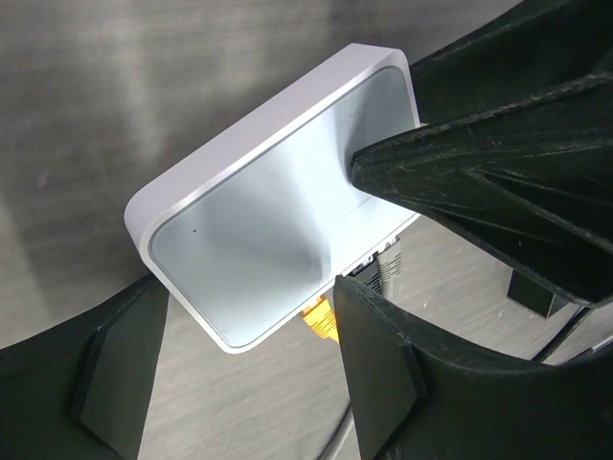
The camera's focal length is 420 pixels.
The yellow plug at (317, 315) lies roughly 4.2 centimetres from the fingertips.
